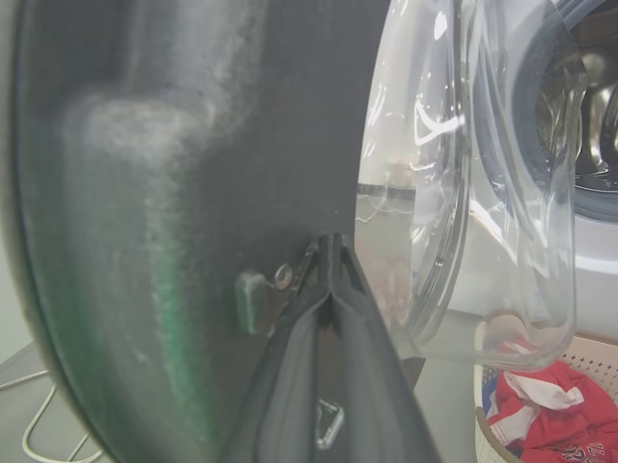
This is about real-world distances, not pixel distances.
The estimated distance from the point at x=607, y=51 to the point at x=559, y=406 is nineteen inches.
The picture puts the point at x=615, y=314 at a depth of eighteen inches.
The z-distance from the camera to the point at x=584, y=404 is seventeen inches.
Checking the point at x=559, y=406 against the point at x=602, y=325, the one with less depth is the point at x=559, y=406.
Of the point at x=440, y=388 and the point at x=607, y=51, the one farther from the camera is the point at x=440, y=388.
